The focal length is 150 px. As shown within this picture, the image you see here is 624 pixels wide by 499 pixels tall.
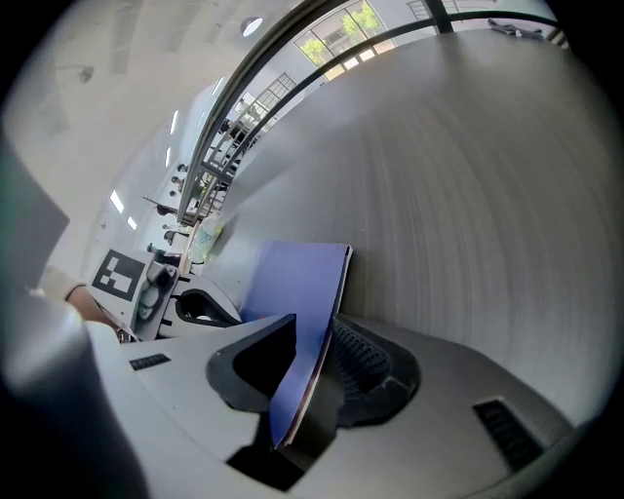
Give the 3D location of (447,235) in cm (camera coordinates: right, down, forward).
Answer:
(8.9, -0.4, 7.7)

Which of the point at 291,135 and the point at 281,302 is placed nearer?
the point at 281,302

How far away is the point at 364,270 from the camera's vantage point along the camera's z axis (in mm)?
109

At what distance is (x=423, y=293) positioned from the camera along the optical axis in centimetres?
7.8

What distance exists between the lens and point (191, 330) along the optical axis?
5.07 inches

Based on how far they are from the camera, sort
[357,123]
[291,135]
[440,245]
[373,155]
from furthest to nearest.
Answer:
[291,135] > [357,123] > [373,155] > [440,245]

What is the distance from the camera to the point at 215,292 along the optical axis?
177mm

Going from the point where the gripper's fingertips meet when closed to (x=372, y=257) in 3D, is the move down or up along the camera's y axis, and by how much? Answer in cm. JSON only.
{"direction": "up", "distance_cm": 4.0}

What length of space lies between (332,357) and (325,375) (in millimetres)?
19

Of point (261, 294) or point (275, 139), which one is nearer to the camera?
point (261, 294)

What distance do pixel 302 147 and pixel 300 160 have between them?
0.039m

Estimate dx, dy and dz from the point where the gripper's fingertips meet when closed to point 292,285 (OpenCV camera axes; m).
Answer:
(-0.013, -0.008, 0.038)

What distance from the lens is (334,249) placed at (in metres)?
0.127

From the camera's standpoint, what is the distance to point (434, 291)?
74 mm

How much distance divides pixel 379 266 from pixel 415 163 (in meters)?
0.095

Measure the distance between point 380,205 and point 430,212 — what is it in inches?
1.58

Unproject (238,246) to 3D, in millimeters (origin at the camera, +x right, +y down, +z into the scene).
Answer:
(-152, 11, 281)

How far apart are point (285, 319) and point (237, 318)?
0.386 ft

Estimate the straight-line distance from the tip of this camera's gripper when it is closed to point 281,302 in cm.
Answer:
5.3

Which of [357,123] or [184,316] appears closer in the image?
[184,316]

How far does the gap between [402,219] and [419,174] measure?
0.043m

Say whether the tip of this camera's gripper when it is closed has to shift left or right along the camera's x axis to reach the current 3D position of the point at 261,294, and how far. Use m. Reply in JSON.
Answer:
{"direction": "left", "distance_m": 0.057}

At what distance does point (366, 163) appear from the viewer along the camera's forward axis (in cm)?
13.9

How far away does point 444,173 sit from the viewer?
86 mm

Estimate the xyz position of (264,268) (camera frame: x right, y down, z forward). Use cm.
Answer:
(-6.3, 3.6, 18.4)

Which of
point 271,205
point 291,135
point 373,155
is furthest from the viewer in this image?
point 291,135

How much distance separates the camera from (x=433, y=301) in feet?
0.237
